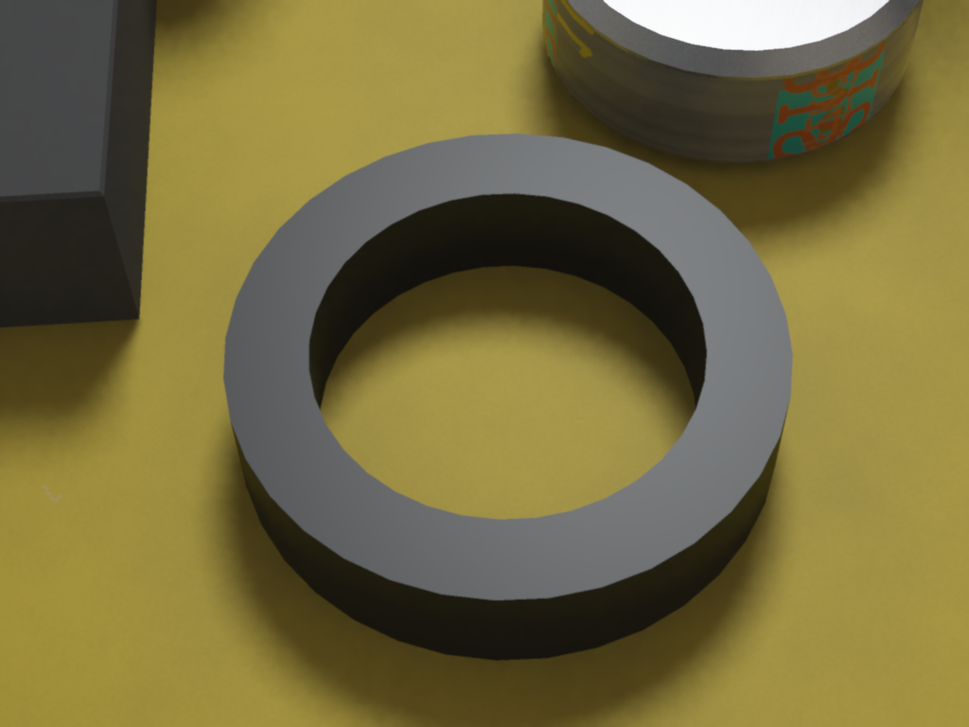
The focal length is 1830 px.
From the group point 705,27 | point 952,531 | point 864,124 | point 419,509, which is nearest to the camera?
point 419,509

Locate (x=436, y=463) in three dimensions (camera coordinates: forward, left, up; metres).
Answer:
(0.362, 0.009, -0.020)

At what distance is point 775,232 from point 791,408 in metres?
0.045

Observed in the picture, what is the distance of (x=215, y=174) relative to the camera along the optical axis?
406 millimetres

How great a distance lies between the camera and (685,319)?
0.363 meters

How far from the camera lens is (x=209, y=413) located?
0.370 m

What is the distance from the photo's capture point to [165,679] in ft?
1.103

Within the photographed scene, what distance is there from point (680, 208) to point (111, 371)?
0.398 feet

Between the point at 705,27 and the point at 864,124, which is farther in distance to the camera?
the point at 864,124

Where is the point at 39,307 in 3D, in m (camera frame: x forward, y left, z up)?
(0.377, 0.092, 0.012)

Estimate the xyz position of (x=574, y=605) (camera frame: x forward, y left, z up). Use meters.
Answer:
(0.322, -0.016, -0.043)

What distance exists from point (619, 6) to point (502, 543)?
4.95 inches

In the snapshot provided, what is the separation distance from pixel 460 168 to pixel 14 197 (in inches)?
3.50

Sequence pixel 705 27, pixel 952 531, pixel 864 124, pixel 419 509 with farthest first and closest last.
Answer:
pixel 864 124 → pixel 705 27 → pixel 952 531 → pixel 419 509

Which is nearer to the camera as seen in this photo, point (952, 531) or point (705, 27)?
point (952, 531)

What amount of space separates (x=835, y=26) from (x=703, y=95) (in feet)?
0.100

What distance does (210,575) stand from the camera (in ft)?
1.143

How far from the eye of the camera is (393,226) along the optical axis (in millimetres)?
367

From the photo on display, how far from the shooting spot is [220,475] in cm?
36.1

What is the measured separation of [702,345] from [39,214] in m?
0.131

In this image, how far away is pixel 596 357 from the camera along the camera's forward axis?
376 millimetres

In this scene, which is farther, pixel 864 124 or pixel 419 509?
pixel 864 124

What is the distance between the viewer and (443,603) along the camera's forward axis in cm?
32.1
